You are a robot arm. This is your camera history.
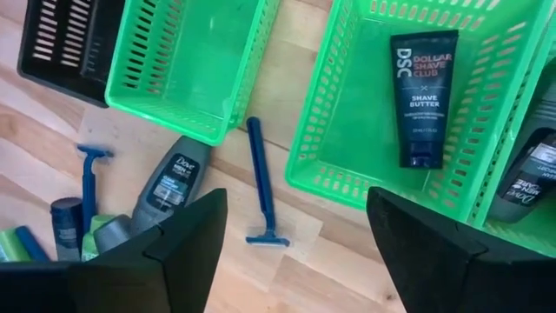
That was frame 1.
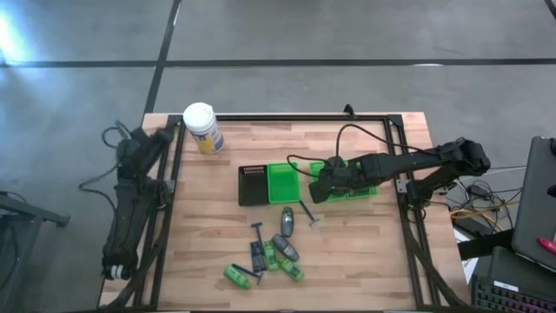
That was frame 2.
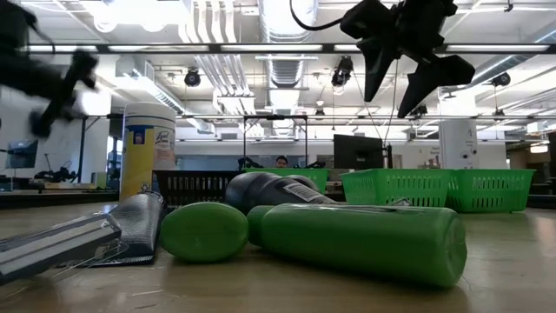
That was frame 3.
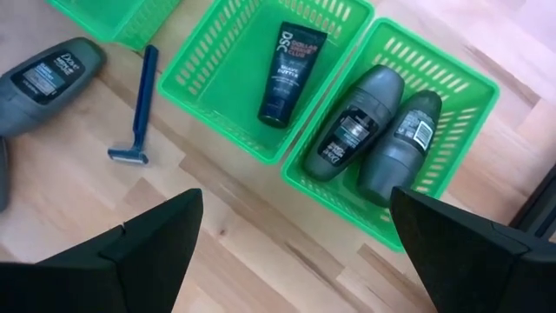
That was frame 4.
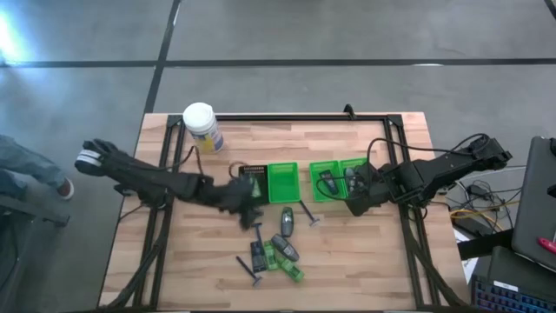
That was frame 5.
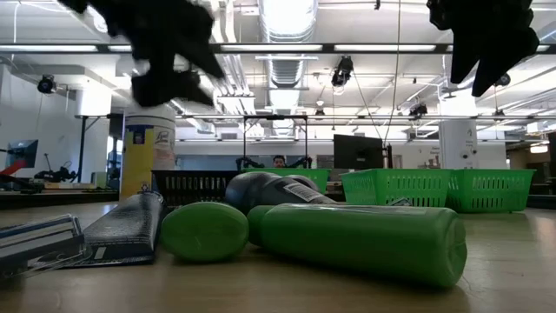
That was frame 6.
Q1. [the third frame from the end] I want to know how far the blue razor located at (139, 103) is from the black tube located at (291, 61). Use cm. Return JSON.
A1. {"result_cm": 14.9}

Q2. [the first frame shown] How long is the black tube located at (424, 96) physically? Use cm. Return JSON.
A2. {"result_cm": 10.1}

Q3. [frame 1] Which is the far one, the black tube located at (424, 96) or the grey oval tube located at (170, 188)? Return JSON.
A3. {"result": "grey oval tube"}

